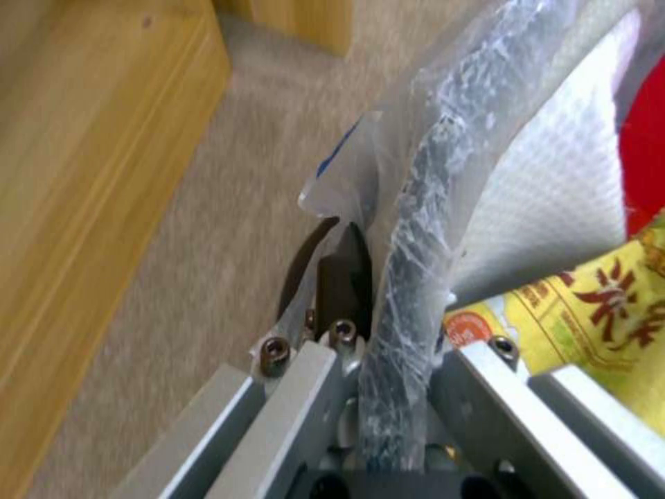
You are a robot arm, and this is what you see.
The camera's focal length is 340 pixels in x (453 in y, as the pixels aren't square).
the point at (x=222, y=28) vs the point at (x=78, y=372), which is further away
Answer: point at (x=222, y=28)
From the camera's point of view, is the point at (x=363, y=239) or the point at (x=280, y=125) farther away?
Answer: point at (x=280, y=125)
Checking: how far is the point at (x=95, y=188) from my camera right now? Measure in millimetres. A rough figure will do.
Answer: 347
